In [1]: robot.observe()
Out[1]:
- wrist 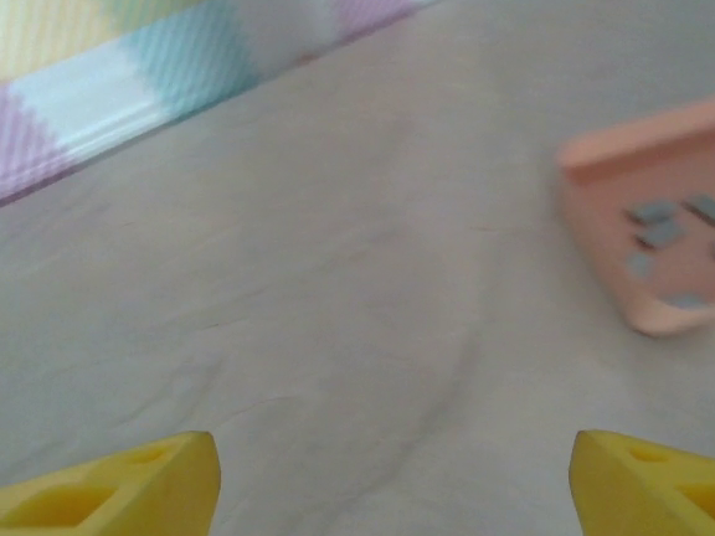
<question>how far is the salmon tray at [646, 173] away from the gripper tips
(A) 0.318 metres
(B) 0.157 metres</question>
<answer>A</answer>
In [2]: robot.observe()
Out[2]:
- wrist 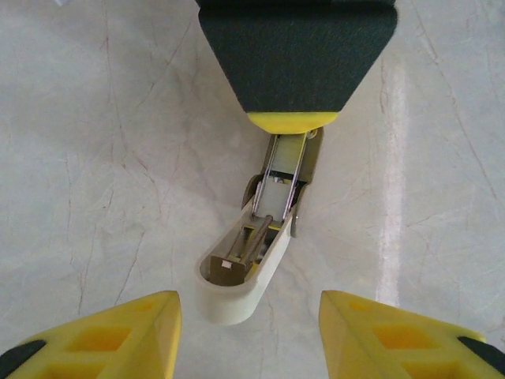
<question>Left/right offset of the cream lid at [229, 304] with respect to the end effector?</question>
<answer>0.007 metres left.</answer>
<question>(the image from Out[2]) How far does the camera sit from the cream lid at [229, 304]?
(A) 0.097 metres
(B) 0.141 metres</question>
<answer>A</answer>
